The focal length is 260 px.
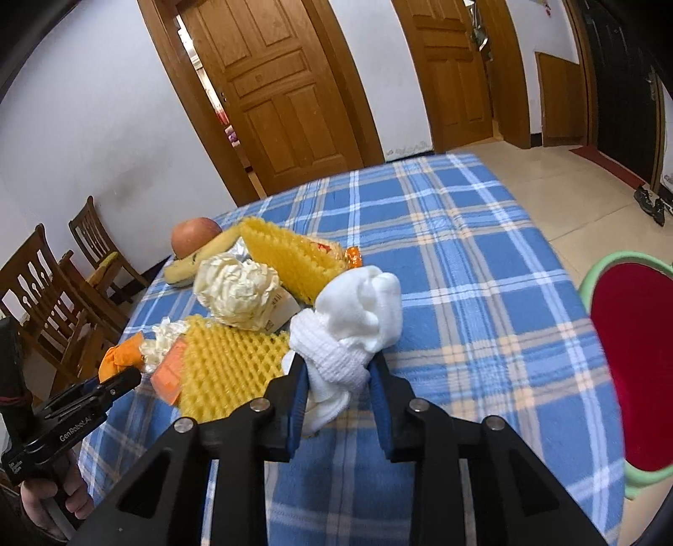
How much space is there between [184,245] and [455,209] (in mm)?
334

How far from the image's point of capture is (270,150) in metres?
1.622

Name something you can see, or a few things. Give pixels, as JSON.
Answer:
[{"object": "red-lined basin", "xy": [631, 370]}]

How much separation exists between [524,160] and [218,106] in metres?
2.257

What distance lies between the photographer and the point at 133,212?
4.336 feet

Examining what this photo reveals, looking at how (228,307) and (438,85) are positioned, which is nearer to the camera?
(228,307)

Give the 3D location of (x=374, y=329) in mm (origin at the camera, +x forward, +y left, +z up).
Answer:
(105, -15, -16)

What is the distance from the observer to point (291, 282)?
0.604ft

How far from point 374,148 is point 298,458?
163.4 cm

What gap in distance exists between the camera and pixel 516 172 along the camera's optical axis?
1.244 m

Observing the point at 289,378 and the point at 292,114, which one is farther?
the point at 292,114

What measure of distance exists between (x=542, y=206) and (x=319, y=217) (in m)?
1.334

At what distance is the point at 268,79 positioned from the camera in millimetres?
1217

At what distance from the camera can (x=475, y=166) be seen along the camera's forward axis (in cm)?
28.6

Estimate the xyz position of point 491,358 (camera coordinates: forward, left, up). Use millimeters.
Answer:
(133, -94, -40)

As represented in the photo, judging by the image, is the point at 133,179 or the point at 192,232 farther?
the point at 133,179

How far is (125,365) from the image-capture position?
16.9cm

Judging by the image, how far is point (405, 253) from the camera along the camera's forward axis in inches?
8.54
